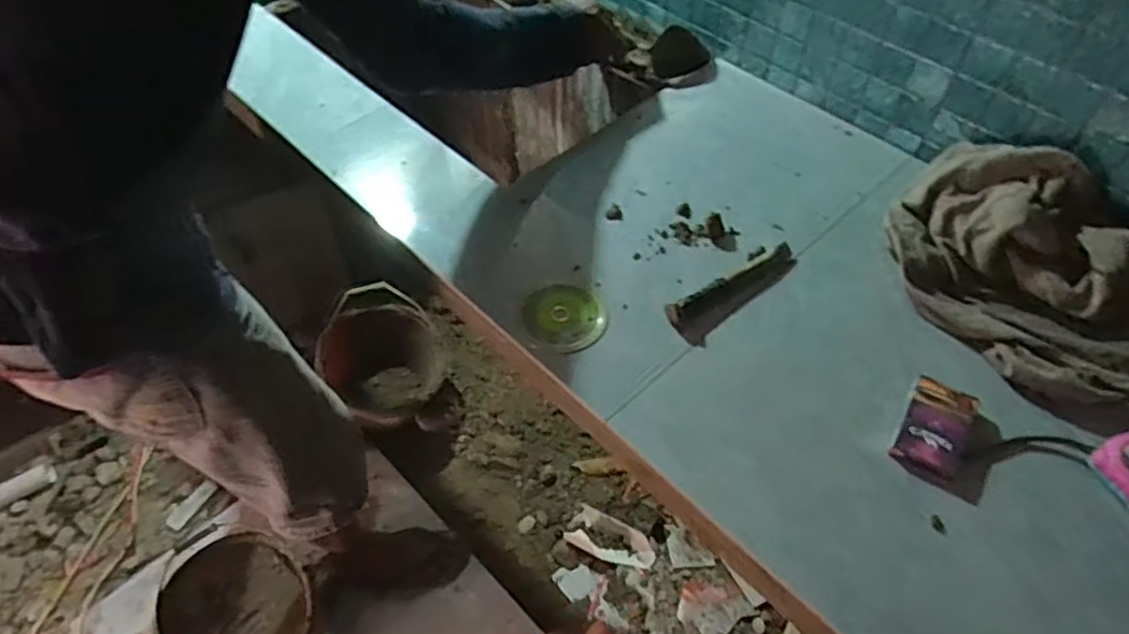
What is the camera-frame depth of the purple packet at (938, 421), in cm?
68.7
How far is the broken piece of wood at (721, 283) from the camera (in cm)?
79.7
